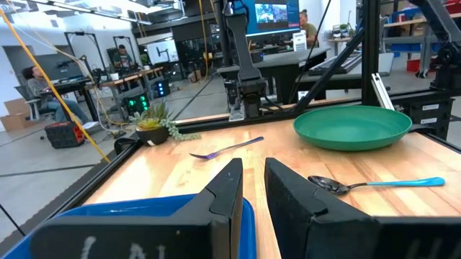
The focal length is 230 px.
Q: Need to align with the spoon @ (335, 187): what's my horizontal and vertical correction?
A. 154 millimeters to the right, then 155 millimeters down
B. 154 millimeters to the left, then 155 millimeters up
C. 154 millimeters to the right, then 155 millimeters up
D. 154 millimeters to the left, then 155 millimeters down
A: A
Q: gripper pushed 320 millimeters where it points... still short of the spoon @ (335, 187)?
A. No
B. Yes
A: A
